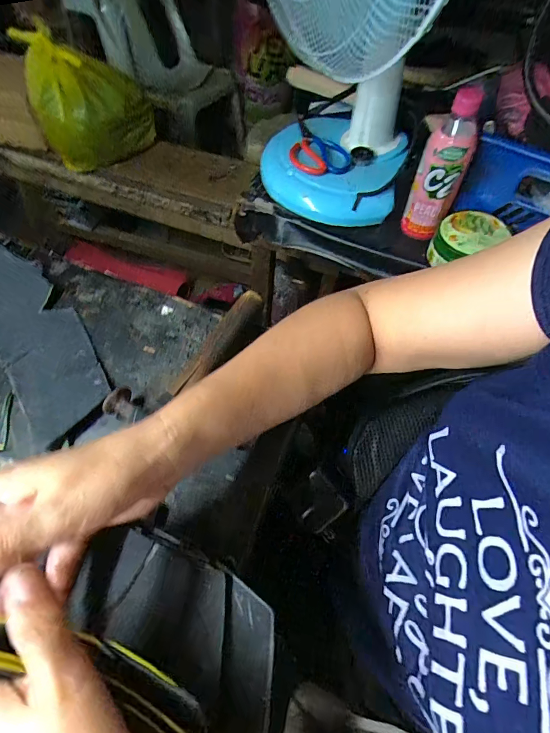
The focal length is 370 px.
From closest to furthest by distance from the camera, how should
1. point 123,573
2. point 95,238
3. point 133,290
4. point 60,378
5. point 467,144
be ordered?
point 123,573 → point 60,378 → point 133,290 → point 467,144 → point 95,238

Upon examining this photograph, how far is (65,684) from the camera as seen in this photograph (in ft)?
0.540

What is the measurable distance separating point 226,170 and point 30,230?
0.820 meters

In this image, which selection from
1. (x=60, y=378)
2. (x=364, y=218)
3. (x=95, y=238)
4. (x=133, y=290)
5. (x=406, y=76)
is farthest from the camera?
(x=95, y=238)

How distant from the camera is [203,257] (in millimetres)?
1206

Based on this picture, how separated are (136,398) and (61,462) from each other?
0.167 m

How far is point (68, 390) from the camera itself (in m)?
0.362

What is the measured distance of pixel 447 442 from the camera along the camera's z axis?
0.876 feet

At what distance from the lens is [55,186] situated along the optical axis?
45.73 inches

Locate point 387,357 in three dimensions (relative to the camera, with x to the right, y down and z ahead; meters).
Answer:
(0.097, -0.009, 0.326)

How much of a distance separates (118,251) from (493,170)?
1232mm

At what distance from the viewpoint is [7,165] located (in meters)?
1.131

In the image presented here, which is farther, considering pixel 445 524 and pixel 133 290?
pixel 133 290

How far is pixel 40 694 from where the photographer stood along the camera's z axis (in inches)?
6.44

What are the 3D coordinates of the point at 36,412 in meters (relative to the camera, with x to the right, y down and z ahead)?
(-0.227, 0.044, 0.347)

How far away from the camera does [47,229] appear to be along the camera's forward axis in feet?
4.302

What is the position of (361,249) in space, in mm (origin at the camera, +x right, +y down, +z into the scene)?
(144, -197, 619)

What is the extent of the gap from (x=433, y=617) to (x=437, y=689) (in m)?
0.033

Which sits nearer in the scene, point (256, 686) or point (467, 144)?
point (256, 686)

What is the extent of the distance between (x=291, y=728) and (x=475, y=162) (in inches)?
28.60

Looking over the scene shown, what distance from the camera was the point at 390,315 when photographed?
302 millimetres

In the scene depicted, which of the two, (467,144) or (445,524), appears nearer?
(445,524)

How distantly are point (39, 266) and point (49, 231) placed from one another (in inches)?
43.00
